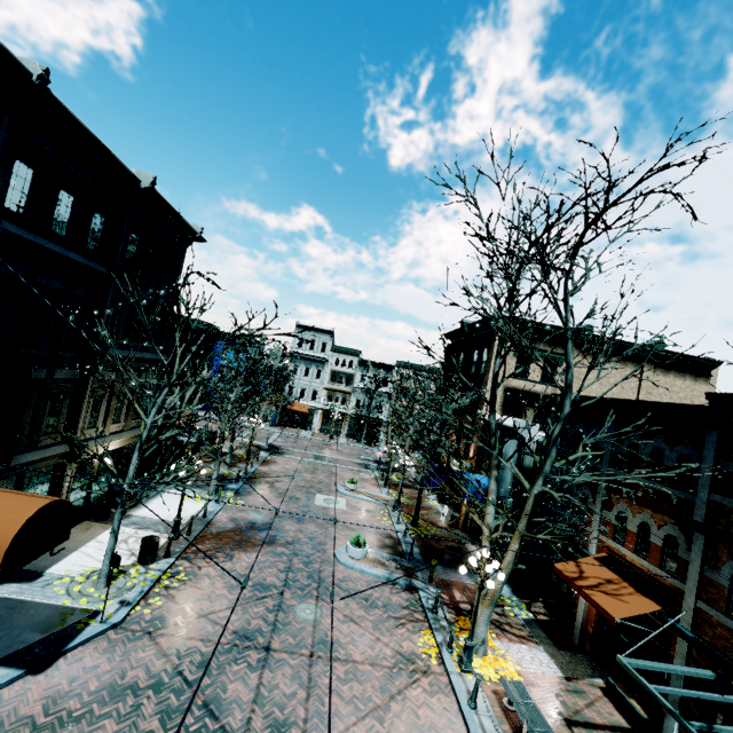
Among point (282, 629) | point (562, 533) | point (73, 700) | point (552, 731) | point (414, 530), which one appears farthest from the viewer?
point (414, 530)

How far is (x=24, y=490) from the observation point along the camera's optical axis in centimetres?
1252

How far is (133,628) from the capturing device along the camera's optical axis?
1062cm

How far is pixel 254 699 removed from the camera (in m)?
9.16

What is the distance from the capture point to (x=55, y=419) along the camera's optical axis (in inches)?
525

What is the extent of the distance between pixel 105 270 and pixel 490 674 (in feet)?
62.9

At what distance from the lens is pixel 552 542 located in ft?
55.2

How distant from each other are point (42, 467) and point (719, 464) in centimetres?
2129

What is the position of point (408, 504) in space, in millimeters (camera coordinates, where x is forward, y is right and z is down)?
(26656, 3040, 10038)

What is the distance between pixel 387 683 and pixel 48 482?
44.6 ft

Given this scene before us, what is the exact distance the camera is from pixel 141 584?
12.3 m

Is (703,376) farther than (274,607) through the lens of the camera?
Yes

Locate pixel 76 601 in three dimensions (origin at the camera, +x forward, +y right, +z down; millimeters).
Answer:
(11008, -8720, 7069)

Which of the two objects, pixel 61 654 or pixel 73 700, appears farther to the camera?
pixel 61 654

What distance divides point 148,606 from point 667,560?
16326 millimetres

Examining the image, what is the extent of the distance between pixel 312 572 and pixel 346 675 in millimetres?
5282

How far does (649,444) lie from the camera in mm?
12578

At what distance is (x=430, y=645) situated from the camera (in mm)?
12375

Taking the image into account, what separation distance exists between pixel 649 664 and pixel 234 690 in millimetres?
10162

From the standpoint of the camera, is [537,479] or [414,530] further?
[414,530]

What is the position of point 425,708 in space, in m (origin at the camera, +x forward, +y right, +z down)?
(9.87, 1.59, 9.20)

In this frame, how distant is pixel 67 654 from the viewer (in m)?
9.37

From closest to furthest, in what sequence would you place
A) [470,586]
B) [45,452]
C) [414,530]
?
1. [45,452]
2. [470,586]
3. [414,530]
